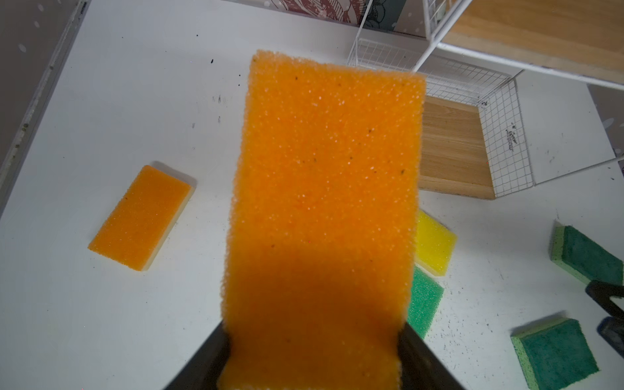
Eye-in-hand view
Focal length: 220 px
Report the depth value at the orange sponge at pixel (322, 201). 3.1 inches
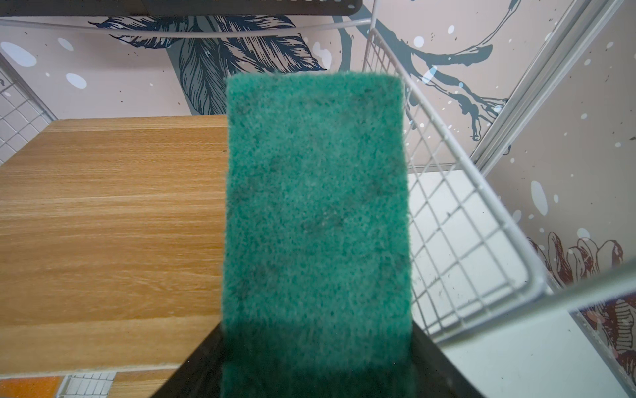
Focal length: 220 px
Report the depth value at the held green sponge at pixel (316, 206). 3.2 inches
